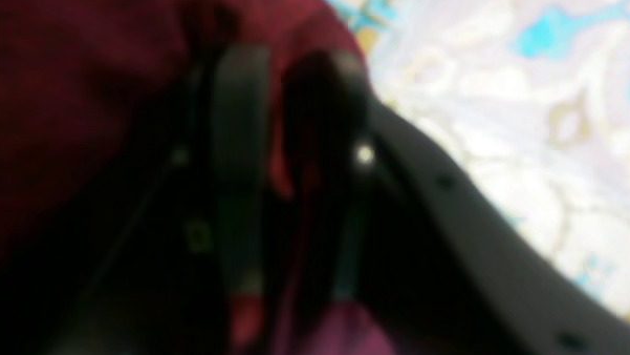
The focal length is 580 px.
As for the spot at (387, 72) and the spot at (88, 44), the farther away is the spot at (387, 72).
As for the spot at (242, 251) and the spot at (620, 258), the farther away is the spot at (620, 258).
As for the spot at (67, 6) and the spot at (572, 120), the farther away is the spot at (572, 120).
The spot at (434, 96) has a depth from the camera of 12 centimetres.
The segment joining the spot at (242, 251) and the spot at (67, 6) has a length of 5 centimetres.
